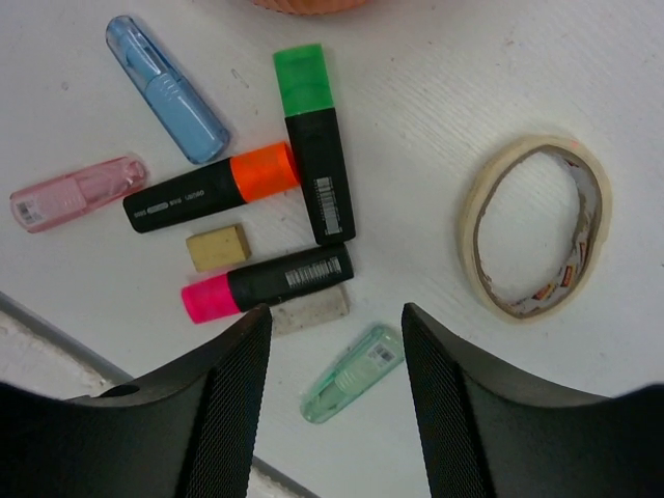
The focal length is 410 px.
Q1. how far forward must the claw go to be level with the tan block at (218, 247)
A rough figure will do.
A1. 8 centimetres

Q2. In gripper-forward terms, how far away is the grey block at (309, 310) from the tips? A rough figure will do.
A2. 5 centimetres

Q3. How far must I translate sideways so my jaws align with the tan block at (218, 247)? A rough figure will do.
A3. 7 centimetres left

Q4. left or right of the gripper, the grey block at (309, 310)?
A4. left

